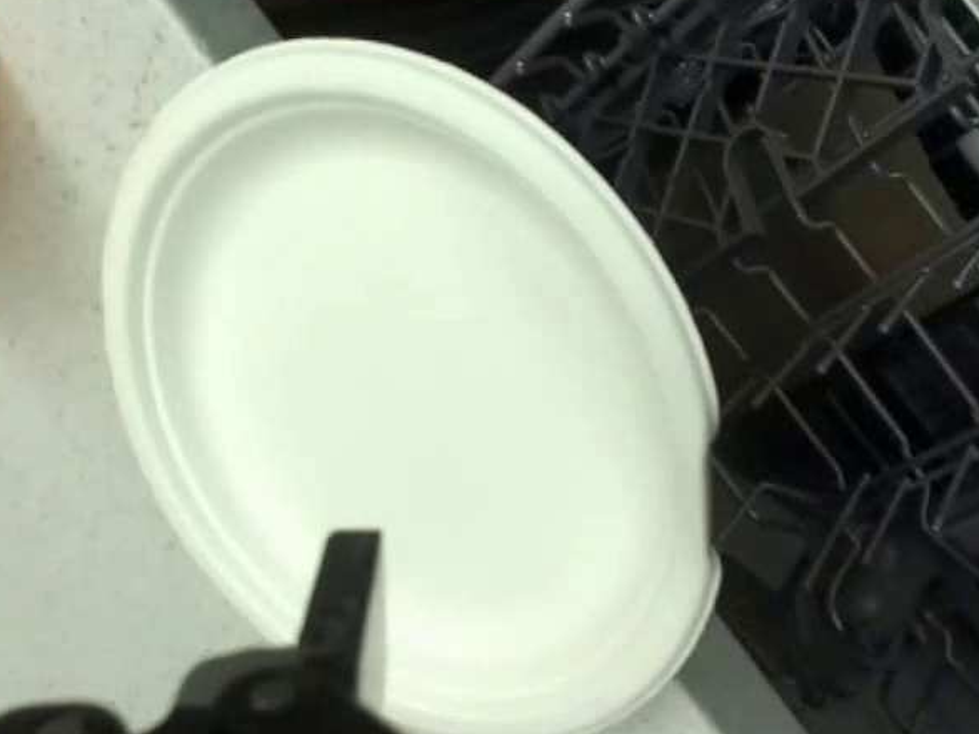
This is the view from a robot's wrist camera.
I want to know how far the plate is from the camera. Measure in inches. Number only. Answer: 11.6
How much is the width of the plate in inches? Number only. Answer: 6.8
